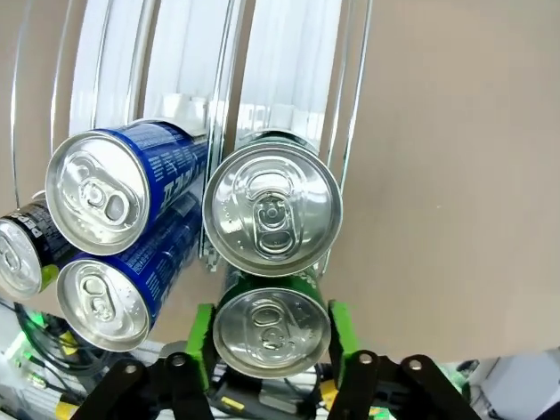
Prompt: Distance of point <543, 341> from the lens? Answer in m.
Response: That's 0.329 m.

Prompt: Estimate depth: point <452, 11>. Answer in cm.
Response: It's about 21.7 cm away.

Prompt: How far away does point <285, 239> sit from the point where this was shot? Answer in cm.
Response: Looks like 12.2 cm.

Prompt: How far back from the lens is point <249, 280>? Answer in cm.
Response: The depth is 12.6 cm.

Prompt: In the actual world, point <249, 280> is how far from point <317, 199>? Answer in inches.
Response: It comes to 1.6 in.

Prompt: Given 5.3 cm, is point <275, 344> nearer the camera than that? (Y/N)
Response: N

